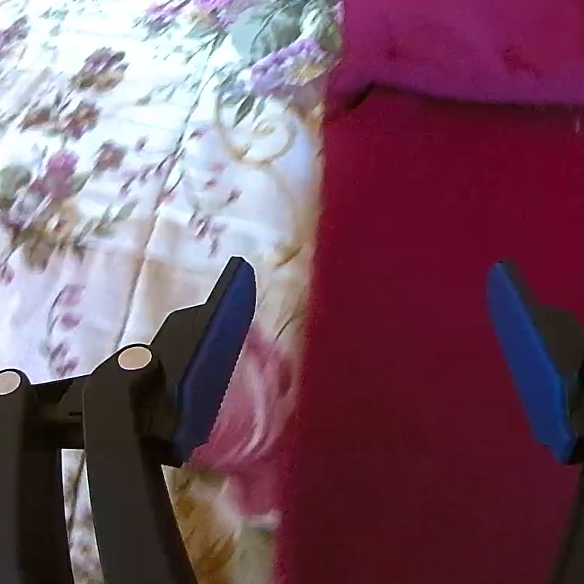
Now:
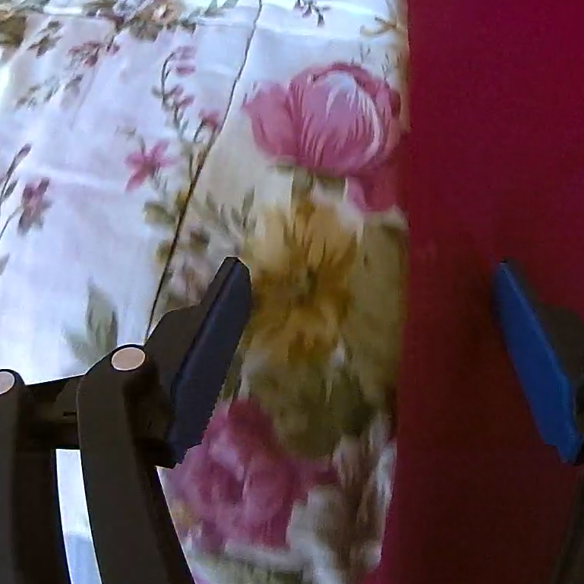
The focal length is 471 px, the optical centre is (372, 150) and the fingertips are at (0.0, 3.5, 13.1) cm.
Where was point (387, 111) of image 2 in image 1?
[274, 390]
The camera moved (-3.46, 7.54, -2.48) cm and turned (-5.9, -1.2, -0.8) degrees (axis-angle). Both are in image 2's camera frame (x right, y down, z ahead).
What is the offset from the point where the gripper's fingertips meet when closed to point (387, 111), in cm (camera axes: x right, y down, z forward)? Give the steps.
In image 1: (274, 390)
Lens distortion: too large to triangulate
Estimated depth ≈ 16.7 cm
Right of the camera = (x - centre x) × depth / focal length = (387 - 372) × 16.7 / 471 = 0.5 cm
Down from the camera = (y - centre y) × depth / focal length = (111 - 150) × 16.7 / 471 = -1.4 cm
From the fingertips = (right, down, depth) - fingertips = (0.5, -1.4, 16.7) - (0.0, 3.5, 13.1) = (0.5, -4.9, 3.6) cm
Between the fingers? no
